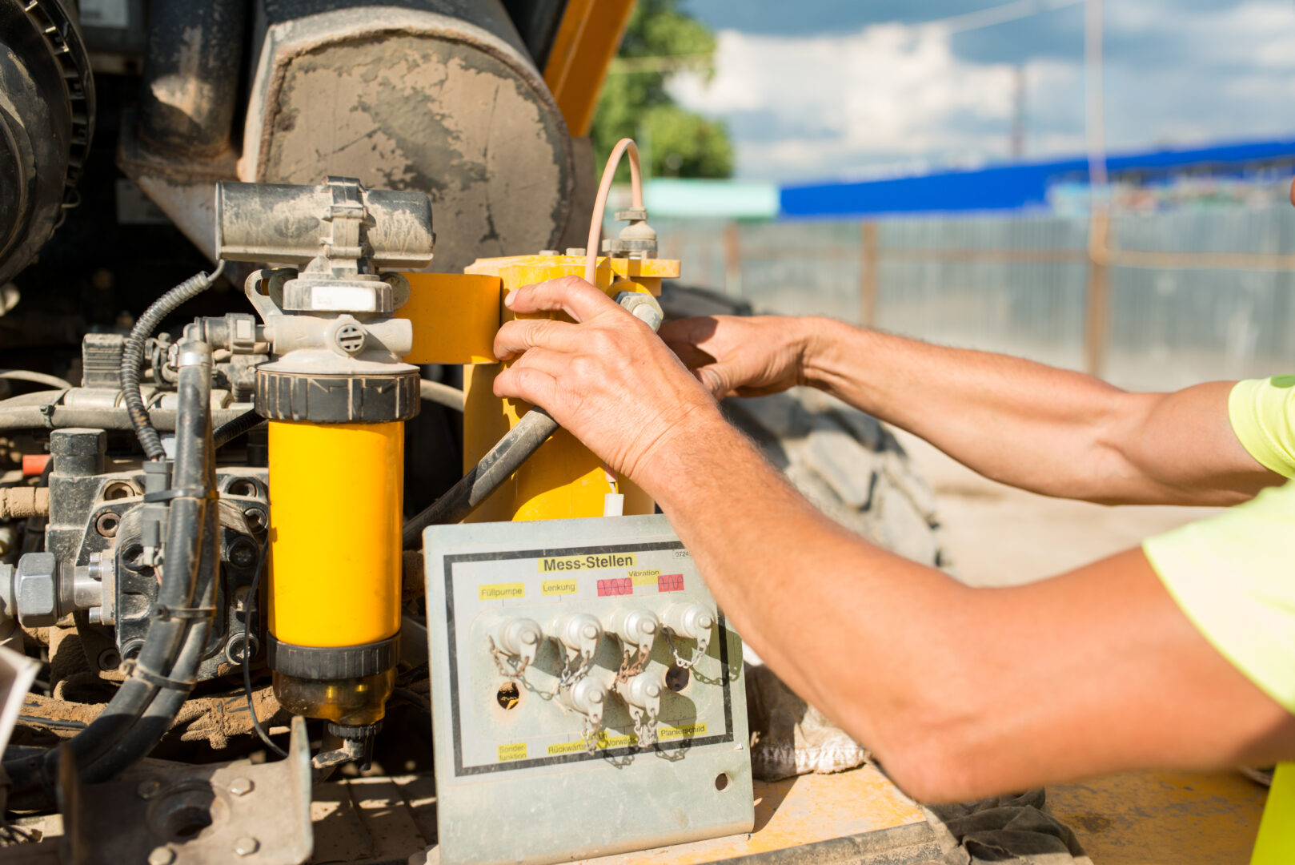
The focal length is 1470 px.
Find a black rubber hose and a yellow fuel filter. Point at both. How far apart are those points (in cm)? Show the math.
Black rubber hose: at (184, 661), depth ≈ 96.4 cm
Yellow fuel filter: at (334, 565), depth ≈ 99.6 cm
Offset in the image plane ≈ 11.0 cm
Depth offset = 99.6 − 96.4 = 3.2 cm
Distance = √(offset in the image plane² + depth offset²) = √(11.0² + 3.2²) = 11.5 cm
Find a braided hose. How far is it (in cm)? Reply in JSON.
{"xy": [138, 356], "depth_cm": 108.0}
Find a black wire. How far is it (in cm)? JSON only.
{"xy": [247, 653], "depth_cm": 107.6}
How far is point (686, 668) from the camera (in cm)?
108.3
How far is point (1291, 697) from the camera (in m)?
0.823
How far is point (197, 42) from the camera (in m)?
1.354
